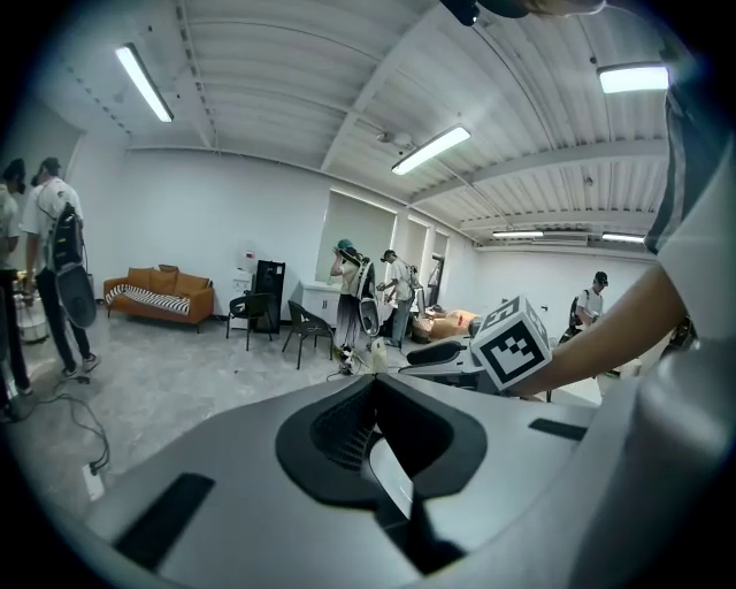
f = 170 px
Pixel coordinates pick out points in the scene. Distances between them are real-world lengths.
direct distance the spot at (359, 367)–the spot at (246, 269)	2.0 m
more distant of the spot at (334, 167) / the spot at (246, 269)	the spot at (334, 167)
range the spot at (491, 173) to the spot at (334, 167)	2.4 m
